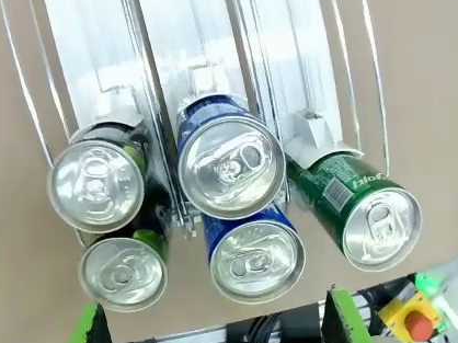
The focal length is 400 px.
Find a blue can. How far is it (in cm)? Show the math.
Position in the image: (255, 252)
Opposite edges: (210, 262), (303, 247)
Size in the image = √((303 − 210)² + (262 − 247)²) = 94 px
Actual size ≈ 5.0 cm
Distance from the camera = focal length × actual size ÷ size in the image = 400 × 5.0 ÷ 94 = 21.3 cm
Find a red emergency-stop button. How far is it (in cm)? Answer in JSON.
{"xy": [421, 329], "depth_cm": 46.3}
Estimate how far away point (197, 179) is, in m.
0.19
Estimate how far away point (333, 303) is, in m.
0.12
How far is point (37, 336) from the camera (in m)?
0.40
